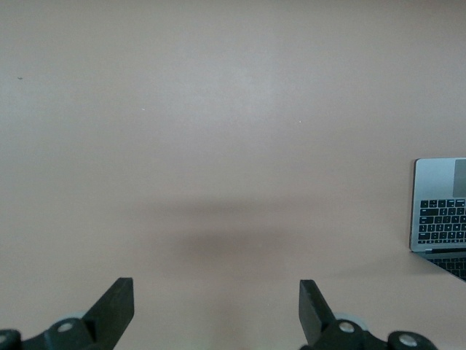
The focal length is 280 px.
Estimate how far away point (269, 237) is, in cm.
62.9
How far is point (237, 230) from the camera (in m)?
0.626
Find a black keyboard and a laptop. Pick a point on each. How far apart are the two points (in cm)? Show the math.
Black keyboard: pixel (442, 216), depth ≈ 62.0 cm
Laptop: pixel (437, 237), depth ≈ 62.7 cm
Offset in the image plane ≈ 4.7 cm
Depth offset = 62.7 - 62.0 = 0.7 cm
Distance = sqrt(offset in the image plane^2 + depth offset^2) = sqrt(4.7^2 + 0.7^2) = 4.8 cm
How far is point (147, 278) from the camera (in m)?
0.641
